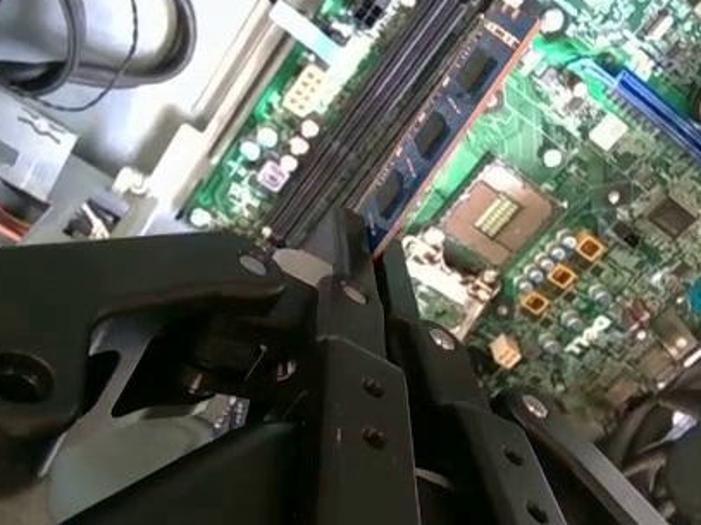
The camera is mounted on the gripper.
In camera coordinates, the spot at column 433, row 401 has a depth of 0.105 meters.
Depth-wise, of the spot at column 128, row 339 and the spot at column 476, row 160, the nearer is the spot at column 128, row 339.
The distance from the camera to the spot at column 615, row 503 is 0.101 meters.
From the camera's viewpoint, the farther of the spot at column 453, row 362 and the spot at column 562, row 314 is the spot at column 562, row 314.
